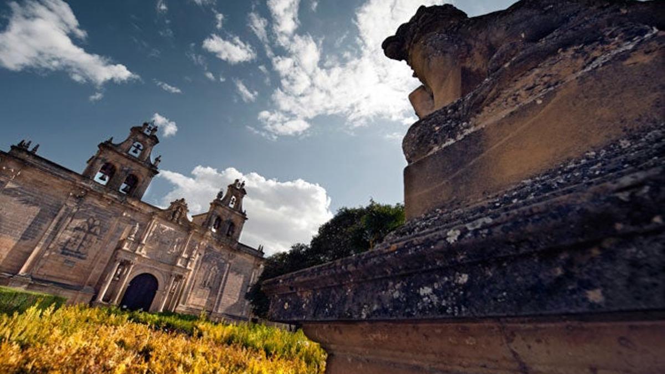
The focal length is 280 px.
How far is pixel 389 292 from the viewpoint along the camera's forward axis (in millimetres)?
1116

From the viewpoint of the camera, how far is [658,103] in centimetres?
113

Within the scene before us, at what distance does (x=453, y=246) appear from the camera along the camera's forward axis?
0.93 m

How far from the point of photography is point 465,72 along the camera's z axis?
8.64 ft

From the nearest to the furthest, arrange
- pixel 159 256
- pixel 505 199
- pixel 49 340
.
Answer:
pixel 505 199, pixel 49 340, pixel 159 256

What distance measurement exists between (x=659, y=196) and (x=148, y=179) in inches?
1064

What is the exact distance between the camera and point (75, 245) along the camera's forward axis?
58.7ft

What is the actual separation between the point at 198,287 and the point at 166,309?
110 inches

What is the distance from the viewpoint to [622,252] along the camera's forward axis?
2.14 ft

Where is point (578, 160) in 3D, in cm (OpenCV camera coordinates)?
(108, -12, 122)

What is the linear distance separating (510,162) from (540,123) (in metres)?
0.25

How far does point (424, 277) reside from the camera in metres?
1.03

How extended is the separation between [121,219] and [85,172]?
4.09 meters

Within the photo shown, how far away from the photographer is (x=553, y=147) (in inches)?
53.6

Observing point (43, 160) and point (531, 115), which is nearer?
point (531, 115)

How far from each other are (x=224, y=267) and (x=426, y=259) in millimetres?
28049

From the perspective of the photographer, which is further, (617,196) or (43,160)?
(43,160)

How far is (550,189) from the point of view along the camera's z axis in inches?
46.3

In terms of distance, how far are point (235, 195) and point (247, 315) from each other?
12.0m

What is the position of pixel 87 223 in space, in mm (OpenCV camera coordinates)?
(-16326, 2435, 18594)

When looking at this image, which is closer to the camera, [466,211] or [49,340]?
[466,211]

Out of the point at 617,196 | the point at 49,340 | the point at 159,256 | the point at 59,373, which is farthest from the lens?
the point at 159,256

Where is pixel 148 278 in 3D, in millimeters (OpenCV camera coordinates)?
(-14132, 7034, 21484)
